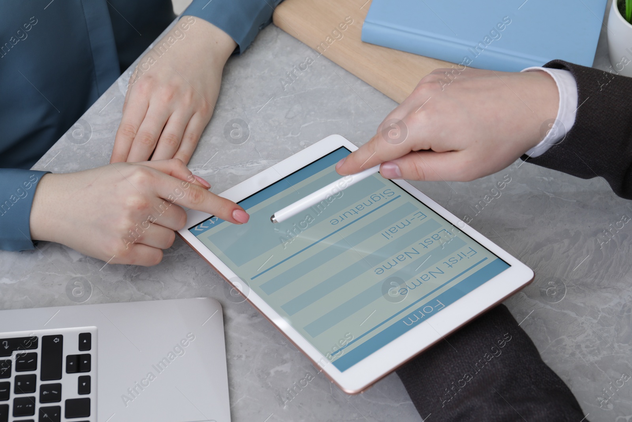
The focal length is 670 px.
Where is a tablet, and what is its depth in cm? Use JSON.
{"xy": [353, 263], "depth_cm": 51.6}
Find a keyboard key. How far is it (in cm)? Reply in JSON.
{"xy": [52, 357], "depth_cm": 48.8}
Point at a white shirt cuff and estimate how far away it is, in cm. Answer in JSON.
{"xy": [562, 110], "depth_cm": 54.1}
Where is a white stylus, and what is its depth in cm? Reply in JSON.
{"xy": [322, 195], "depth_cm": 52.3}
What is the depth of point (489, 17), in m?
0.652
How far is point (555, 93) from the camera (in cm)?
54.2
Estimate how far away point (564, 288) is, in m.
0.550
